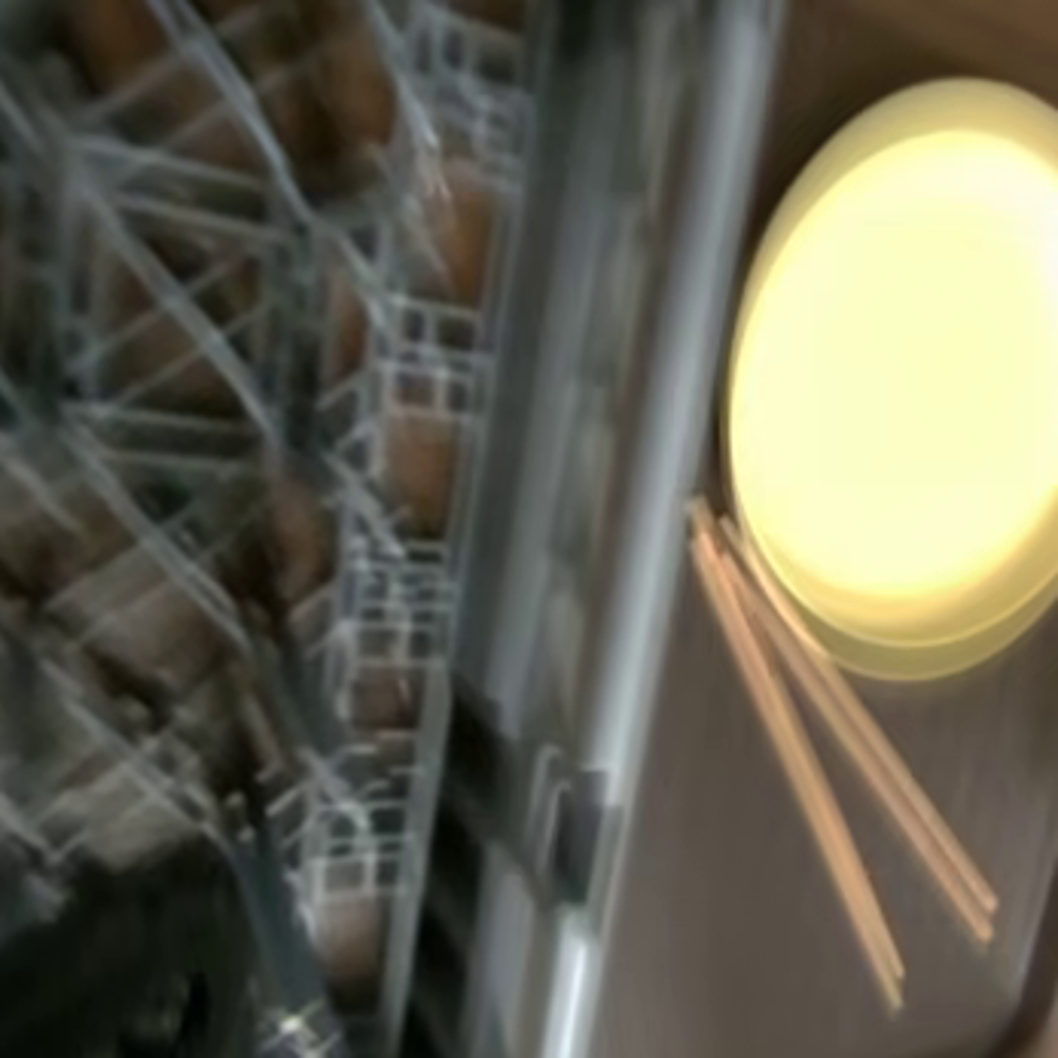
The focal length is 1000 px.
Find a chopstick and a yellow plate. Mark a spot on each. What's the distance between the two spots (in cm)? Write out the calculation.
Chopstick: pixel (760, 678), depth: about 34.5 cm
Yellow plate: pixel (934, 373), depth: about 34.8 cm
Difference across the image: about 12.3 cm
Depth difference = 34.8 - 34.5 = 0.3 cm
Straight-line distance = sqrt(difference across the image^2 + depth difference^2) = sqrt(12.3^2 + 0.3^2) = 12.3 cm
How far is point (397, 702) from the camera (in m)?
0.27
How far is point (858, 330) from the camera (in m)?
0.33
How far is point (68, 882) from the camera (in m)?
0.24
